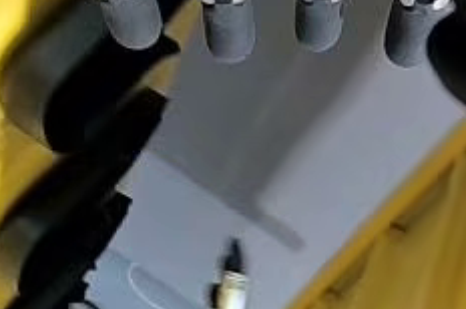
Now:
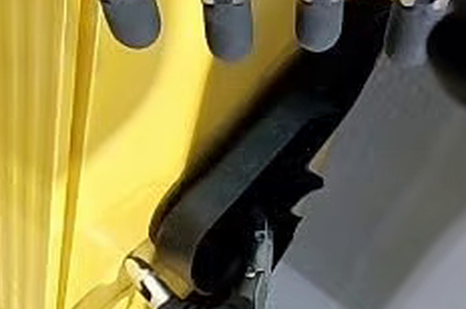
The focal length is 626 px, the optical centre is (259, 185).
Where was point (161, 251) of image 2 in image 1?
[8, 112]
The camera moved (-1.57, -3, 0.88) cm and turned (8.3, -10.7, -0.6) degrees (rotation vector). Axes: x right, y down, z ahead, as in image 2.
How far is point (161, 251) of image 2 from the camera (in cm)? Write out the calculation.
Same point in image 1: (8, 112)
Lens distortion: small
Corrected for the turn = (8, 112) rotated by (-8.3, 10.7, 0.6) degrees = (137, 203)
Shift in y = 203 - 251 = -48 px
Pixels from centre = 203 - 185 = 18 px
Depth = (focal length · move down - pixels from centre · move ahead) / shift = (626 · (-3) - 18 · 0.88) / (-48) = (-1878 - 15.84) / (-48) = -1893.84 / (-48) = 39.5 cm
